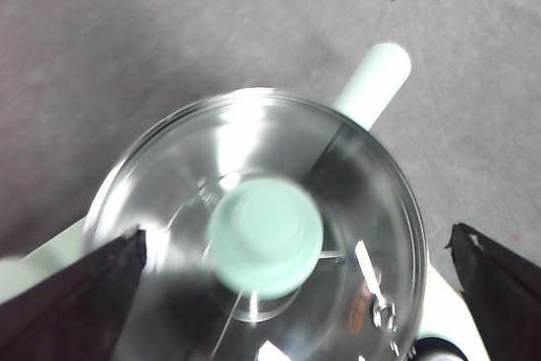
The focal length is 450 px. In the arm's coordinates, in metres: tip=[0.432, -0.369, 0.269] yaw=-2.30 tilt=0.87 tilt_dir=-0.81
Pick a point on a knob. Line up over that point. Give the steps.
Knob: pixel (264, 235)
Spot straight below the gripper: (285, 286)
Offset right in the picture: about -0.011 m
Offset up in the picture: about 0.015 m
Picture right, in the arm's axes = (cos(yaw), sin(yaw)) = (cos(-2.30), sin(-2.30)) = (-0.666, -0.746)
Picture up, in the arm's axes = (-sin(yaw), cos(yaw)) = (0.746, -0.666)
Move = offset right * picture right + offset up * picture up = -0.011 * (-0.666, -0.746) + 0.015 * (0.746, -0.666) = (0.019, -0.002) m
Target = tip + move = (0.432, -0.369) + (0.019, -0.002) = (0.451, -0.371) m
Distance to move = sqrt(0.019^2 + (-0.002)^2) = 0.019 m
Lined up before moving (within 0.02 m)? 0.019 < 0.02, so yes
